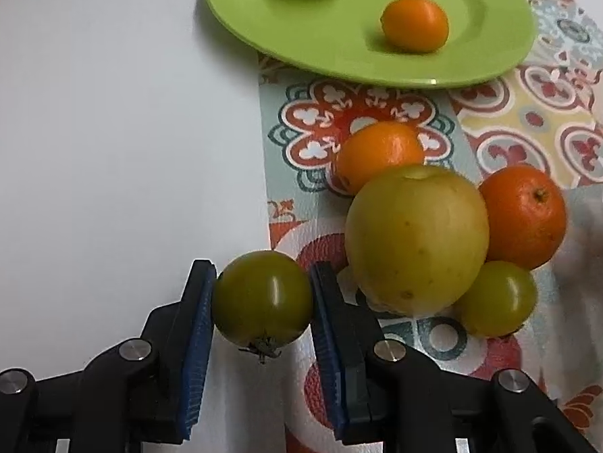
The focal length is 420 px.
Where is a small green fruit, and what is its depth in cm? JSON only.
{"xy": [262, 303], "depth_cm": 9.8}
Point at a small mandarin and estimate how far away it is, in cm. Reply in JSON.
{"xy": [377, 151], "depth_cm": 15.0}
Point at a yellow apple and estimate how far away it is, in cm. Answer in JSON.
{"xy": [416, 239], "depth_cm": 10.9}
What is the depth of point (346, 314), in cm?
9.0
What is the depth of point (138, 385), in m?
0.069
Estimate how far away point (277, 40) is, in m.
0.208
